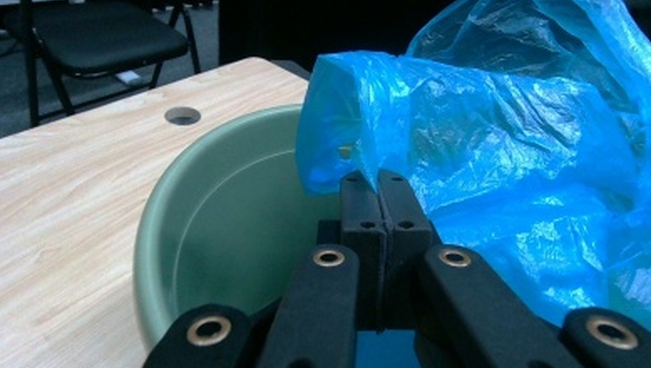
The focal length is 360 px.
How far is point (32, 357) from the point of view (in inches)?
10.91

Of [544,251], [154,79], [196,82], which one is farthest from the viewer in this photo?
[154,79]

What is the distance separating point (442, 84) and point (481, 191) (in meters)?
0.046

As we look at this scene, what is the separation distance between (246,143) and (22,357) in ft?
0.799

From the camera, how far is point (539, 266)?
107 millimetres

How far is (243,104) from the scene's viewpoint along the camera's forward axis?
0.591m

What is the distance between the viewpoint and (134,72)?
162.3 centimetres

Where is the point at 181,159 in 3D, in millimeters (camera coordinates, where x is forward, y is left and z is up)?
(176, 69, 12)

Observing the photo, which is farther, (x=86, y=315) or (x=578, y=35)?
(x=86, y=315)

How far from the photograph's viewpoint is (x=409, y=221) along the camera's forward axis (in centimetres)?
8.3

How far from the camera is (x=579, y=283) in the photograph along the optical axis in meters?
0.107

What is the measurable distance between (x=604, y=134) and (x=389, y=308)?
0.119 meters

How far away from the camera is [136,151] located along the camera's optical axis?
0.464 meters

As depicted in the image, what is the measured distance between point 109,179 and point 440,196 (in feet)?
1.348

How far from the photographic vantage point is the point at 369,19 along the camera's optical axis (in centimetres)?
120.3

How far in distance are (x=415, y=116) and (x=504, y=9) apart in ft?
0.271

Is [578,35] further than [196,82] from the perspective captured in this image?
No

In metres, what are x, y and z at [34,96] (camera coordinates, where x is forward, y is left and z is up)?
(1.052, 0.826, 0.249)

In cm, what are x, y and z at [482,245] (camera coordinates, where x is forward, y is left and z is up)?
(11.2, -4.9, -1.9)

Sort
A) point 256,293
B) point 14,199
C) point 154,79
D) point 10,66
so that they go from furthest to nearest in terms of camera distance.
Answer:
point 10,66 > point 154,79 > point 14,199 > point 256,293

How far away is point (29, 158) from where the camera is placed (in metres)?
0.423

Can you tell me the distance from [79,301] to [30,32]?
87.7 centimetres
